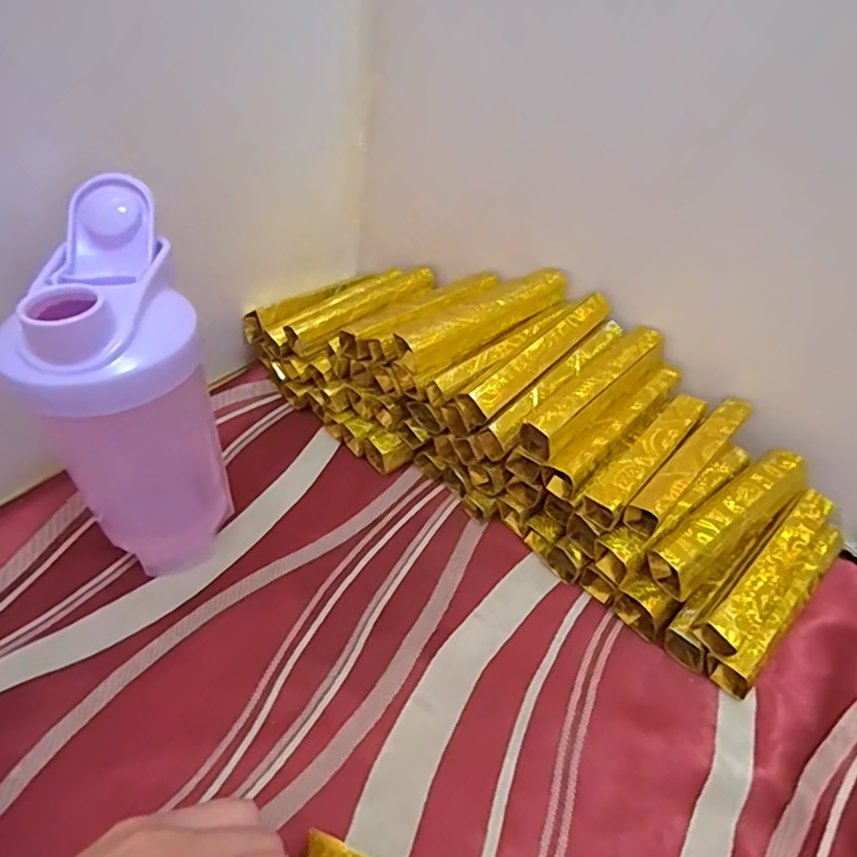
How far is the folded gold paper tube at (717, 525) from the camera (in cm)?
34.5
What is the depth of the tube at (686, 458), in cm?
35.4
